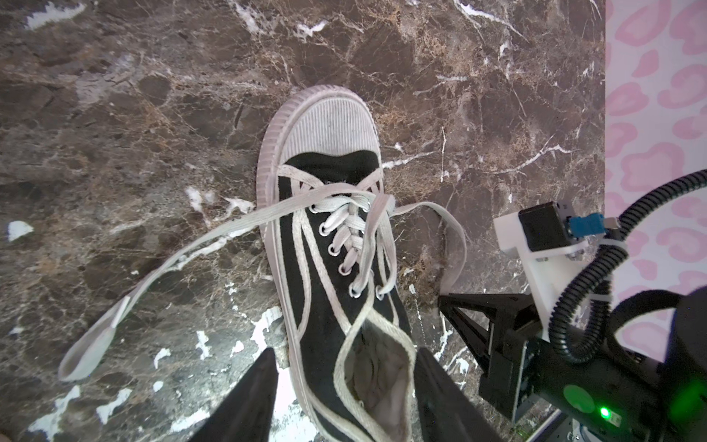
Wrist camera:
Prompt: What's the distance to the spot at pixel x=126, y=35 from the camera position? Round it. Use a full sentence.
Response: Seen from the camera, the spot at pixel x=126, y=35 lies at a depth of 15 centimeters.

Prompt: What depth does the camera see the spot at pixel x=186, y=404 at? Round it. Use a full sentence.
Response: The range from the camera to the spot at pixel x=186, y=404 is 17 centimeters.

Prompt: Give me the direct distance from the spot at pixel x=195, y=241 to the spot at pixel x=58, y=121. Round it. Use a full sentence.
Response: As the crow flies, the spot at pixel x=195, y=241 to the spot at pixel x=58, y=121 is 9 centimeters.

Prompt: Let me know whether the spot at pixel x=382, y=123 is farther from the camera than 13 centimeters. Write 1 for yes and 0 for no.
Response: 1

